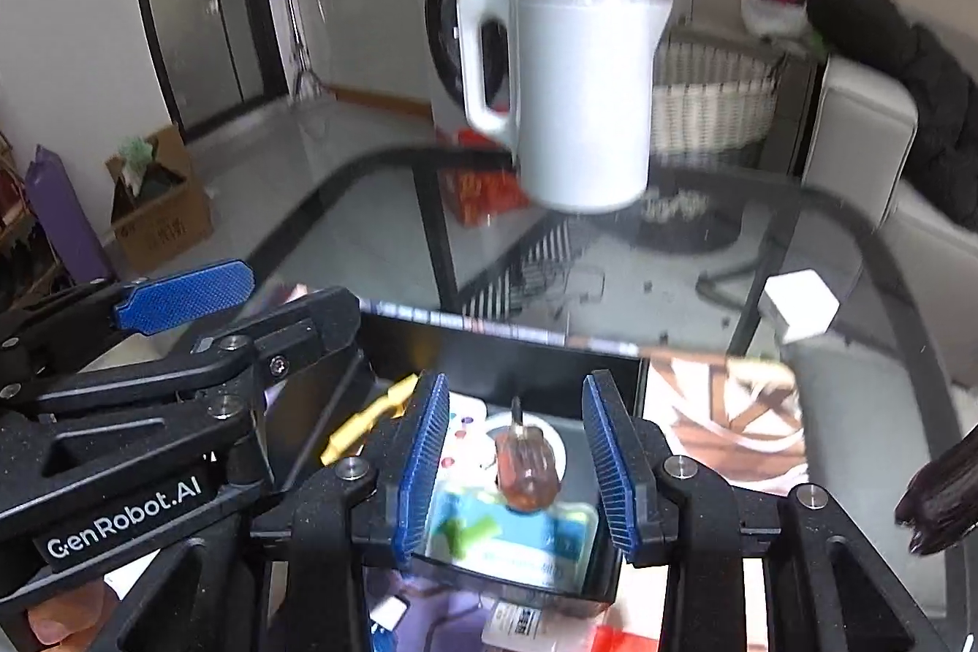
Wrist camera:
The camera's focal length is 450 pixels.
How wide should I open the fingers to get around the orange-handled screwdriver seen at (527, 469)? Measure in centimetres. roughly 2.5 centimetres
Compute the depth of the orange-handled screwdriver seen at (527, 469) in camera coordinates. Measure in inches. Depth: 7.0 inches.
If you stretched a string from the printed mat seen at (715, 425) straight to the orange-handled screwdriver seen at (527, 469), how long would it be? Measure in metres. 0.139 metres or so.
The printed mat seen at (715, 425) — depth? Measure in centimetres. About 24.9 centimetres.
